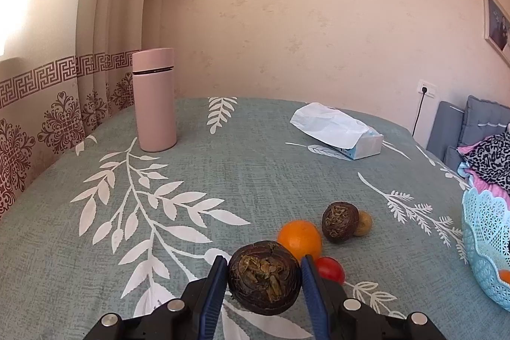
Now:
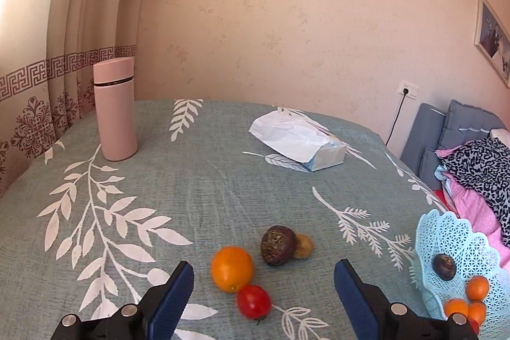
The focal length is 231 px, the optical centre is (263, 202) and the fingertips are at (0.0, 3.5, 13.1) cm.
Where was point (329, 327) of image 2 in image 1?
[398, 300]
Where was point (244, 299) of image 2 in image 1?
[321, 270]
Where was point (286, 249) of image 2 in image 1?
[351, 223]
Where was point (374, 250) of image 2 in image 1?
[424, 229]
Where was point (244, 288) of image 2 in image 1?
[319, 260]
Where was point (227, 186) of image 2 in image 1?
[278, 171]
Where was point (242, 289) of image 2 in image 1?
[317, 260]
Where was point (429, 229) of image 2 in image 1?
[471, 207]
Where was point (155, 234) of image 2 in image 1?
[208, 215]
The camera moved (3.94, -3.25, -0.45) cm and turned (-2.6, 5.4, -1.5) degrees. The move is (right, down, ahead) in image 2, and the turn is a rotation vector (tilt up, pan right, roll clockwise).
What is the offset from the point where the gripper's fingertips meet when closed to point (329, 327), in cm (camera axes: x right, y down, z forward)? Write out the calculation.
Same point in image 1: (398, 300)
Lens distortion: noticeable, but triangulation still works here
Corrected for the turn = (398, 300) rotated by (2.6, -5.4, 1.5) degrees = (366, 287)
Shift in y = 287 - 327 = -40 px
Pixels from centre = 287 - 202 = 85 px
Depth = (focal length × move down - pixels from centre × move ahead) / shift = (231 × (-3.25) - 85 × (-0.45)) / (-40) = (-750.75 - (-38.25)) / (-40) = -712.5 / (-40) = 17.8 cm
Right of the camera ≈ 5.9 cm
Down from the camera ≈ 11.2 cm
Offset = (right, down, depth) - fingertips = (5.9, 11.2, 17.8) - (0.0, 3.5, 13.1) = (5.9, 7.7, 4.7) cm
Between the fingers? no
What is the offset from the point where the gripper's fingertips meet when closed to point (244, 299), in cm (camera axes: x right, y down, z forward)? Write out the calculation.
Same point in image 1: (321, 270)
Lens distortion: too large to triangulate
Estimated depth ≈ 17.1 cm
Right of the camera ≈ -1.5 cm
Down from the camera ≈ 7.6 cm
Offset = (right, down, depth) - fingertips = (-1.5, 7.6, 17.1) - (0.0, 3.5, 13.1) = (-1.5, 4.1, 4.0) cm
Between the fingers? no
